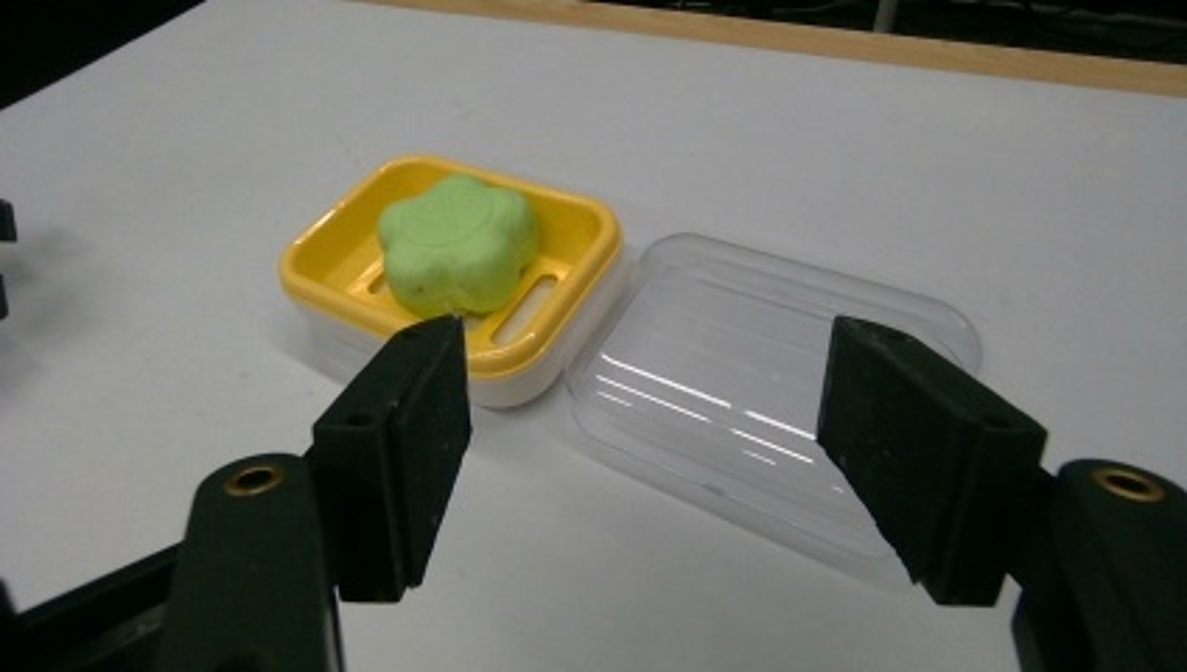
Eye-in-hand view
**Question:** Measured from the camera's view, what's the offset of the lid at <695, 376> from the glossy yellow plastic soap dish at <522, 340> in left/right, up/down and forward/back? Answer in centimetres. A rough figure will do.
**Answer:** 6 centimetres to the right, 1 centimetre down and 2 centimetres forward

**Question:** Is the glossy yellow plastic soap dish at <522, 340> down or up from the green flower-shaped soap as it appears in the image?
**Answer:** Down

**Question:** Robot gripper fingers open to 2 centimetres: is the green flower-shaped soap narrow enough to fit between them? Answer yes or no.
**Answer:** No

